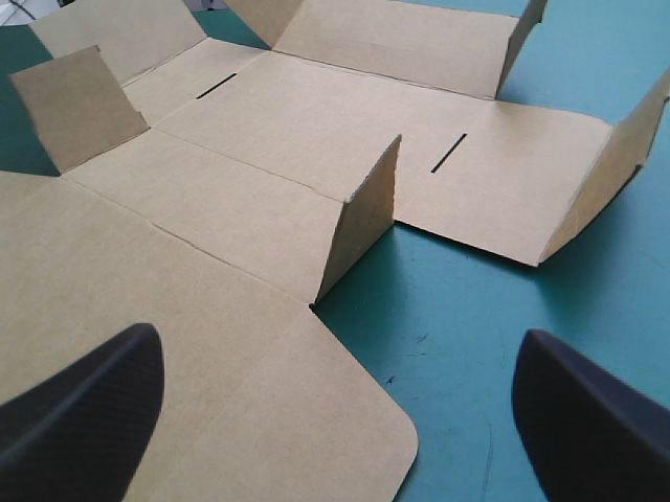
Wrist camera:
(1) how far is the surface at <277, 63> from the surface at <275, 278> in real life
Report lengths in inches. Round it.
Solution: About 13 inches apart.
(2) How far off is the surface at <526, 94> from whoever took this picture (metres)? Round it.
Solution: That's 0.49 metres.
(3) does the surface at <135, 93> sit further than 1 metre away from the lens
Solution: No
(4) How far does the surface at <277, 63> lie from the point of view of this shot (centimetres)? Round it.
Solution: That's 59 centimetres.
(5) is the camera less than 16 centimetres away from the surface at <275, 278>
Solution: No
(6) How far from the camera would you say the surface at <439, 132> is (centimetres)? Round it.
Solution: About 46 centimetres from the camera.
